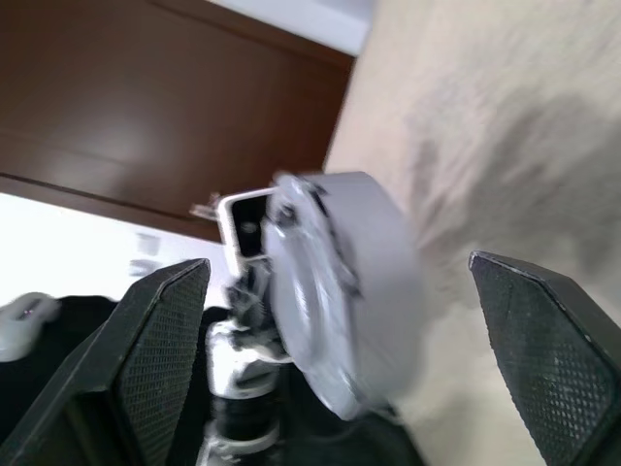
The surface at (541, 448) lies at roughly 7.3 cm from the camera.
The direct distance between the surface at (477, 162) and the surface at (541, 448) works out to 22.4 cm.
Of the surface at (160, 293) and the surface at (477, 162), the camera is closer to the surface at (160, 293).
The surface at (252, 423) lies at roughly 29.0 cm from the camera.
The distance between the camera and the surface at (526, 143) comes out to 22.2 cm.
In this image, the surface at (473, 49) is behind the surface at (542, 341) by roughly 22.7 cm.
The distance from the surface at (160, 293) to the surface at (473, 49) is 31.8 cm.
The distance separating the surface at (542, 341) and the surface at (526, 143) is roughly 18.8 cm.
